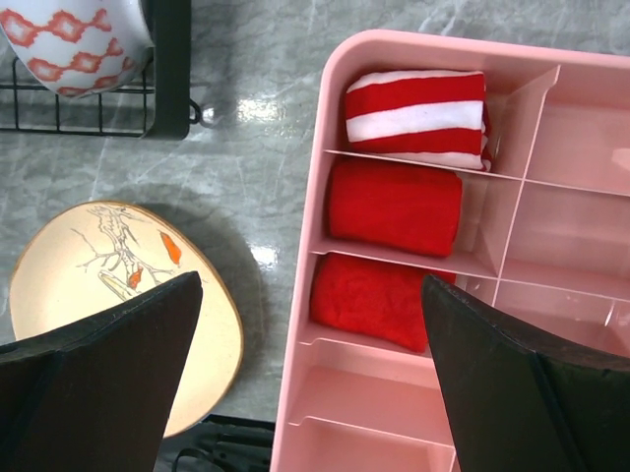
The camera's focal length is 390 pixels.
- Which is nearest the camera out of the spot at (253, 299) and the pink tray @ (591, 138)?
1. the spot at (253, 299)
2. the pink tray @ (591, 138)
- 2
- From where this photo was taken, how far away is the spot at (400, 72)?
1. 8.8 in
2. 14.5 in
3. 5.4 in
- 1
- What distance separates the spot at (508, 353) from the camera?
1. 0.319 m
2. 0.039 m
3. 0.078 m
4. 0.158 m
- 3
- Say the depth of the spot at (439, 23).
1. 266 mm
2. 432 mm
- 1
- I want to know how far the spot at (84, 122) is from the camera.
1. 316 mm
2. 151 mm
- 1
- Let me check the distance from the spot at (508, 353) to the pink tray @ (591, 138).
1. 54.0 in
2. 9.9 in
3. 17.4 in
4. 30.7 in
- 2
